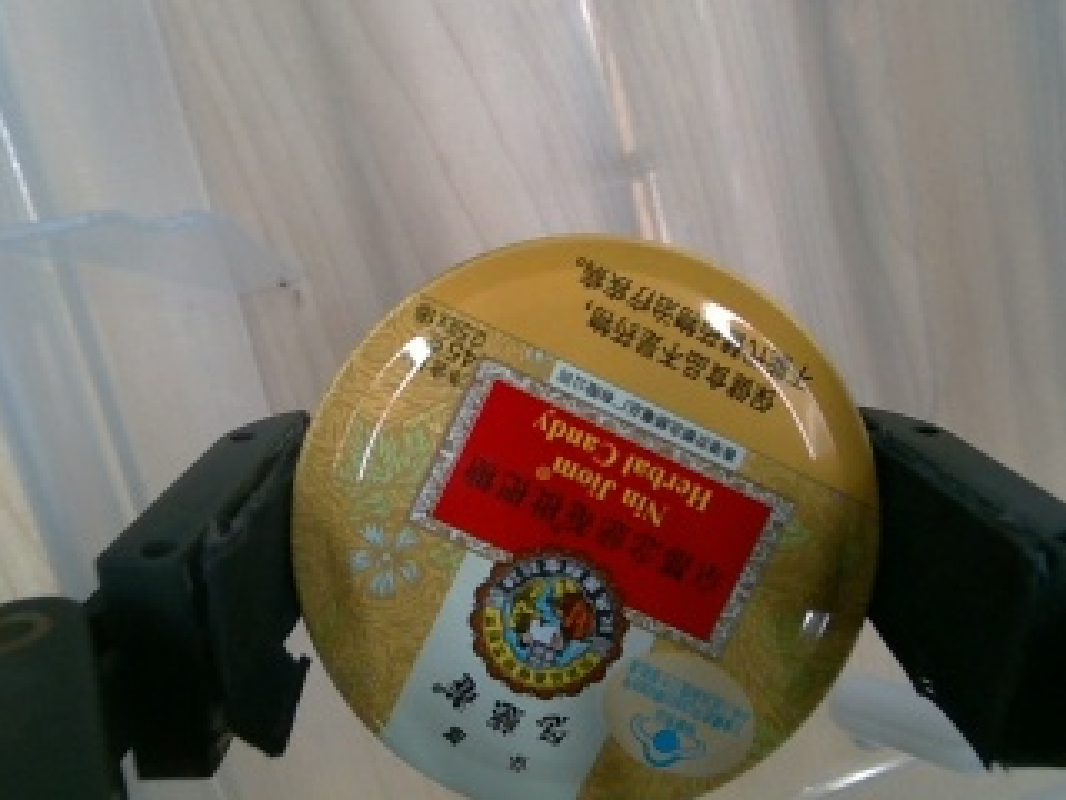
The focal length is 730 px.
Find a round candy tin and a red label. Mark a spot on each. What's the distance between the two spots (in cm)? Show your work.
Round candy tin: at (587, 535), depth: about 8.1 cm
Red label: at (557, 485), depth: about 8.0 cm
Difference across the image: about 0.7 cm
Depth difference = 8.1 - 8.0 = 0.1 cm
Total distance = sqrt(difference across the image^2 + depth difference^2) = sqrt(0.7^2 + 0.1^2) = 0.7 cm
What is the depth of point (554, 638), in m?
0.081
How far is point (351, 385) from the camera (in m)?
0.080
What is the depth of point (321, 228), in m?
0.168
